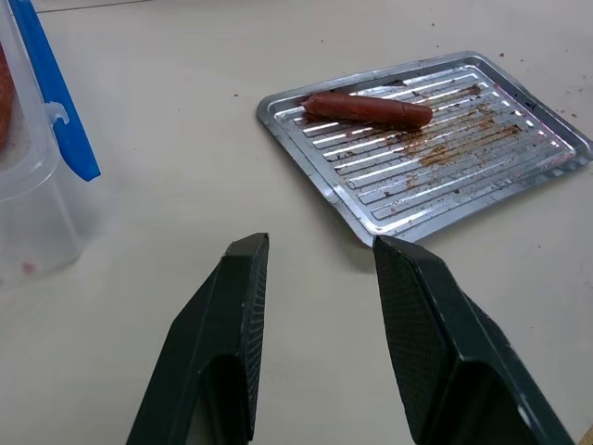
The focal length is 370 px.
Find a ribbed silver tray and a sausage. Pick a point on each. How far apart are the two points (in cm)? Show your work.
Ribbed silver tray: at (493, 143), depth ≈ 26.1 cm
Sausage: at (330, 106), depth ≈ 24.1 cm
Gap in the image plane ≈ 12.1 cm
Depth gap = 26.1 - 24.1 = 2.0 cm
Distance = √(gap in the image plane² + depth gap²) = √(12.1² + 2.0²) = 12.3 cm
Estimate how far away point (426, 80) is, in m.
0.294
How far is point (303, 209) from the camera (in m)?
0.200
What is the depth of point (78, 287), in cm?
15.8
